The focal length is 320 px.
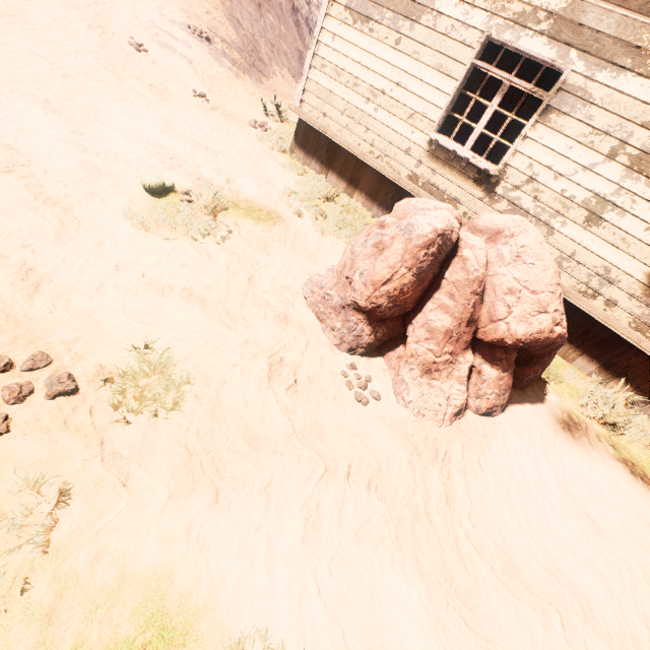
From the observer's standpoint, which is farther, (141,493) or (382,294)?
(382,294)

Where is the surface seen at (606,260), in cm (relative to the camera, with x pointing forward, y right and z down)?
(492, 426, -98)

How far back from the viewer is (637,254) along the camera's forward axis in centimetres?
469

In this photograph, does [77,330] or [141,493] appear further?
[77,330]

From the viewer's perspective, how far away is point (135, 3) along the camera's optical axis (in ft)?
30.4

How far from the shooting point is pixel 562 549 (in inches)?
118

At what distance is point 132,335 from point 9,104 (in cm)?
501

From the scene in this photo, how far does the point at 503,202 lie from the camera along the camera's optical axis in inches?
217

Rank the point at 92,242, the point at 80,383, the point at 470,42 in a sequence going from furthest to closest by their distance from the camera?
the point at 470,42, the point at 92,242, the point at 80,383

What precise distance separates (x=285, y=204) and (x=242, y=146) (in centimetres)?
248

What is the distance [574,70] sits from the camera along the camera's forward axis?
449cm

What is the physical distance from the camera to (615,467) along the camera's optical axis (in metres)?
4.17

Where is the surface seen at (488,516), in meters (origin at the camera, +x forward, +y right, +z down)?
(2.97, 1.49, 1.75)

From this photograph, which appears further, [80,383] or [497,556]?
[497,556]

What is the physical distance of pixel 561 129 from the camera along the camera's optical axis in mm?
4770

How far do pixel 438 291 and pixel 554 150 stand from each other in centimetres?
337

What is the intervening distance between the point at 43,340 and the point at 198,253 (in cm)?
193

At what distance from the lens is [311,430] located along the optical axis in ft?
9.61

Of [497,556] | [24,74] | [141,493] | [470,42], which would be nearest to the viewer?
[141,493]

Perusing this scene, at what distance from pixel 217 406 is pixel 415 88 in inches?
248

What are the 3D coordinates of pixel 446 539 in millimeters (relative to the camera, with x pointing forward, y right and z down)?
(2664, 995, 1761)

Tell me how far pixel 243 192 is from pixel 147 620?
5611mm

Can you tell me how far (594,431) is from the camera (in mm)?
4582
